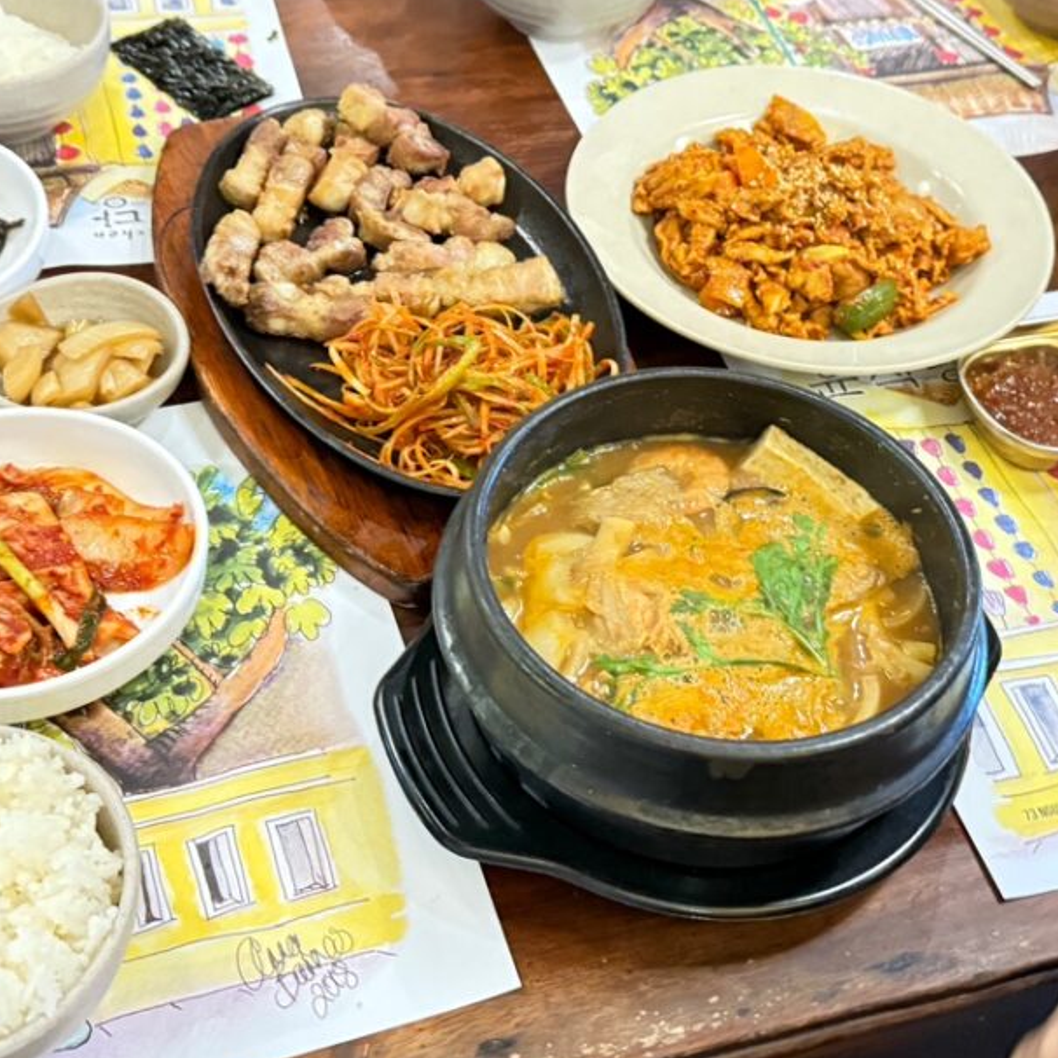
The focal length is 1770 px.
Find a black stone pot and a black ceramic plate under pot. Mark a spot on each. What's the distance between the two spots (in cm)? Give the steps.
Black stone pot: pixel (676, 765), depth ≈ 50.1 cm
Black ceramic plate under pot: pixel (620, 875), depth ≈ 54.1 cm
Offset in the image plane ≈ 4.3 cm
Depth offset = 54.1 - 50.1 = 4.0 cm
Straight-line distance = √(offset in the image plane² + depth offset²) = √(4.3² + 4.0²) = 5.9 cm
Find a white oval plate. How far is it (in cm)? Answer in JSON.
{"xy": [844, 116], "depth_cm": 82.8}
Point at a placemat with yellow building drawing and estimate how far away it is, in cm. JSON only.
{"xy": [74, 154], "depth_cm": 79.0}
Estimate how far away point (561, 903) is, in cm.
55.7
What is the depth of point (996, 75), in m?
0.899
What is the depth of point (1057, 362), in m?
0.738
